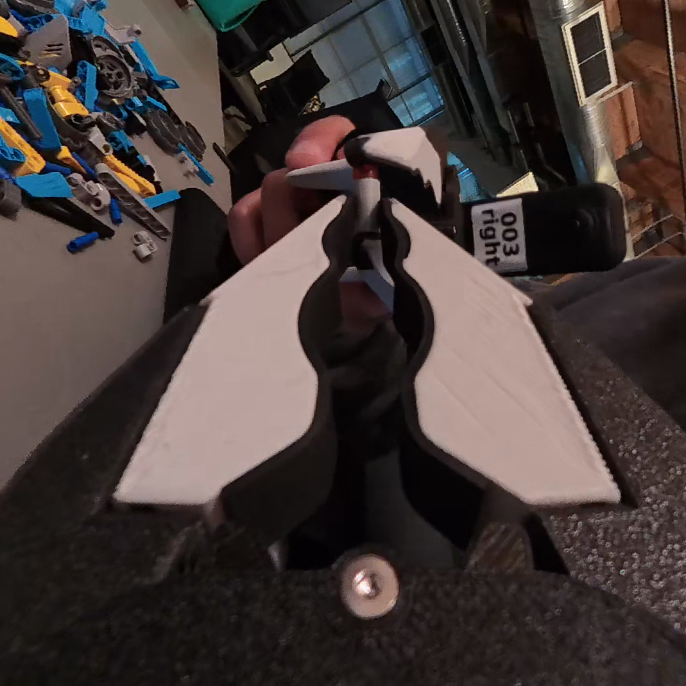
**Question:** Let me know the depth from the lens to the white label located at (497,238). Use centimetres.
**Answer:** Maybe 27.3cm.

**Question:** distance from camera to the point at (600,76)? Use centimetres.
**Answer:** 354.2cm, roughly.

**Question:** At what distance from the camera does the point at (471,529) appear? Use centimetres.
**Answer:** Roughly 7.6cm from the viewpoint.

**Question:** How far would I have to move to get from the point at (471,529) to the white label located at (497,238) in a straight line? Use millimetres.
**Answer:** I'd say 224mm.

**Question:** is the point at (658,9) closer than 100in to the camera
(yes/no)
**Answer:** no

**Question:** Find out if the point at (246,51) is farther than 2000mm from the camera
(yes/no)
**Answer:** yes

